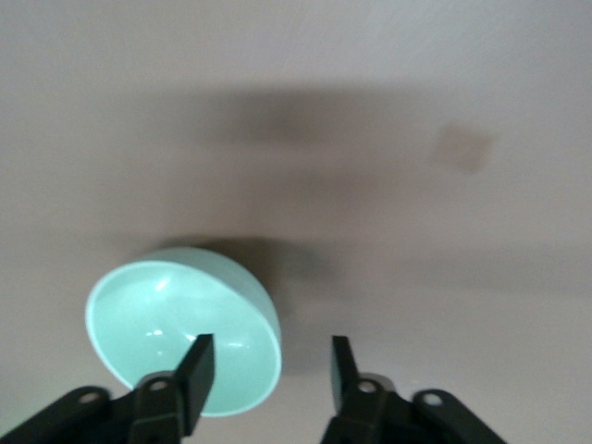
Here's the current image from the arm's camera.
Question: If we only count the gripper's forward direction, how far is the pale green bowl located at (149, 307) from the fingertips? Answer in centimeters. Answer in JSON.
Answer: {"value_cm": 10.7}

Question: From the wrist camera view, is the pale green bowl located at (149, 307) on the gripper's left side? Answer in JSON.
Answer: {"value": true}

